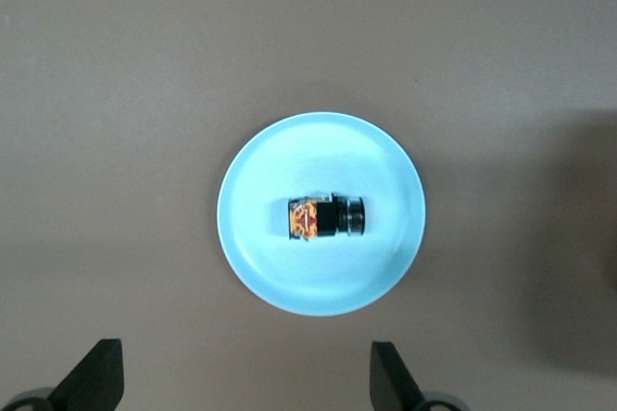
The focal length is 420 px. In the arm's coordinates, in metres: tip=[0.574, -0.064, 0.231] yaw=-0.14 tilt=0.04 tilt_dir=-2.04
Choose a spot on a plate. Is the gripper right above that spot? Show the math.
Plate: at (275, 266)
Spot straight below the gripper: (265, 240)
Error right in the picture ≈ 0.009 m
Error up in the picture ≈ -0.025 m
Picture right, in the arm's axes = (cos(yaw), sin(yaw)) = (cos(-0.14), sin(-0.14)) = (0.990, -0.140)
Picture up, in the arm's axes = (-sin(yaw), cos(yaw)) = (0.140, 0.990)
Move = error right × picture right + error up × picture up = 0.009 × (0.990, -0.140) + (-0.025) × (0.140, 0.990) = (0.005, -0.026) m
Target = tip + move = (0.574, -0.064) + (0.005, -0.026) = (0.579, -0.090) m
Length of the move = √(0.005² + (-0.026)²) = 0.026 m
Lined up (within 0.02 m)? 0.026 ≥ 0.02, so no
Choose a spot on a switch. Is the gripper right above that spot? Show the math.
Switch: at (327, 218)
Spot straight below the gripper: (265, 240)
Error right in the picture ≈ 0.055 m
Error up in the picture ≈ 0.025 m
Picture right, in the arm's axes = (cos(yaw), sin(yaw)) = (cos(-0.14), sin(-0.14)) = (0.990, -0.140)
Picture up, in the arm's axes = (-sin(yaw), cos(yaw)) = (0.140, 0.990)
Move = error right × picture right + error up × picture up = 0.055 × (0.990, -0.140) + 0.025 × (0.140, 0.990) = (0.058, 0.017) m
Target = tip + move = (0.574, -0.064) + (0.058, 0.017) = (0.632, -0.047) m
Length of the move = √(0.058² + 0.017²) = 0.060 m
Lined up (within 0.02 m)? 0.060 ≥ 0.02, so no
